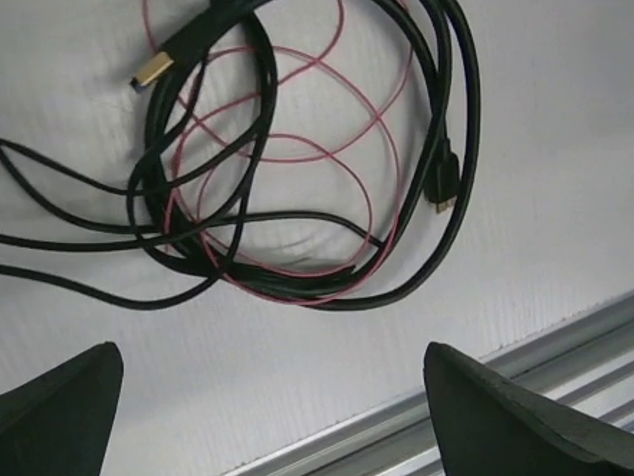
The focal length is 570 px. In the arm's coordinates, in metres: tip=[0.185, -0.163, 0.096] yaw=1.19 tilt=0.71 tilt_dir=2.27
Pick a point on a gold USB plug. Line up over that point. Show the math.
Gold USB plug: pixel (160, 62)
Spot straight below the gripper: (196, 282)
Gap right in the picture: about -0.016 m
Gap up in the picture: about 0.077 m
Picture right, in the arm's axes = (cos(yaw), sin(yaw)) = (cos(1.19), sin(1.19)) = (0.372, 0.928)
Picture up, in the arm's axes = (-sin(yaw), cos(yaw)) = (-0.928, 0.372)
Move = gap right * picture right + gap up * picture up = -0.016 * (0.372, 0.928) + 0.077 * (-0.928, 0.372) = (-0.077, 0.014) m
New position = tip + move = (0.185, -0.163) + (-0.077, 0.014) = (0.108, -0.149) m
Length of the move = sqrt((-0.077)^2 + 0.014^2) = 0.078 m
Lined up already (within 0.02 m)? 0.078 >= 0.02, so no
